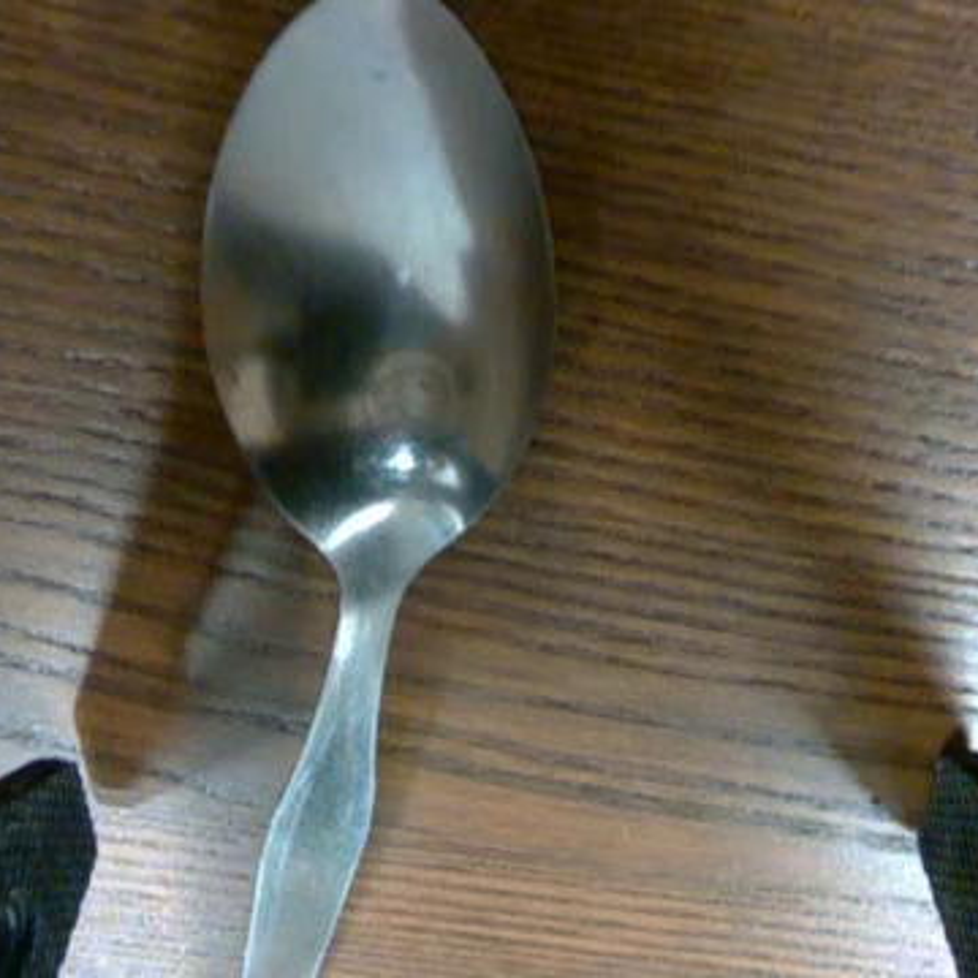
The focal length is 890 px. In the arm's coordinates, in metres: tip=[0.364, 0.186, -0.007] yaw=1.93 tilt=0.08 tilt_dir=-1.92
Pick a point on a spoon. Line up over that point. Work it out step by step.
Spoon: pixel (376, 300)
Where the gripper would land: (506, 784)
Offset right in the image: about -0.010 m
Offset up in the image: about 0.055 m
Image right, in the arm's axes = (cos(yaw), sin(yaw)) = (cos(1.93), sin(1.93)) = (-0.352, 0.936)
Image up, in the arm's axes = (-sin(yaw), cos(yaw)) = (-0.936, -0.352)
Move = offset right * image right + offset up * image up = -0.010 * (-0.352, 0.936) + 0.055 * (-0.936, -0.352) = (-0.048, -0.029) m
Target = tip + move = (0.364, 0.186) + (-0.048, -0.029) = (0.316, 0.157) m
Length of the move = sqrt((-0.048)^2 + (-0.029)^2) = 0.056 m
Already lined up (within 0.02 m)? 0.056 >= 0.02, so no
